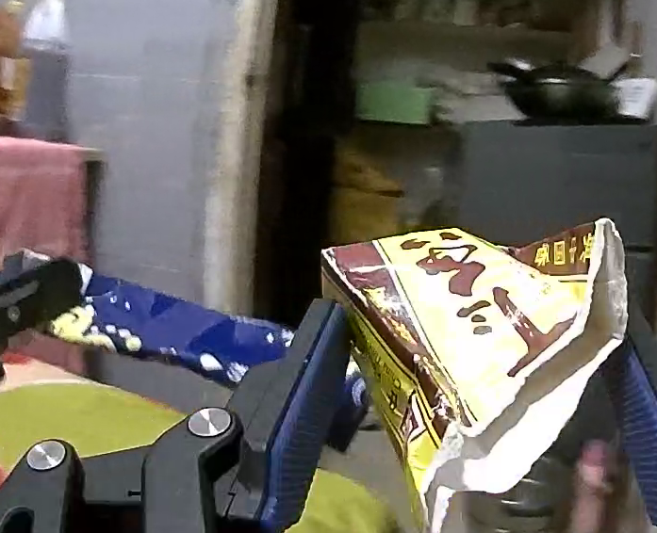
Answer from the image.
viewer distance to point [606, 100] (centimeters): 123.0
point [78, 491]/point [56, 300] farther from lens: point [56, 300]
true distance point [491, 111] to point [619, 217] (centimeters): 86.5
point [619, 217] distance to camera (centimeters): 108.6
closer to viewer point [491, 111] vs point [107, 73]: point [107, 73]
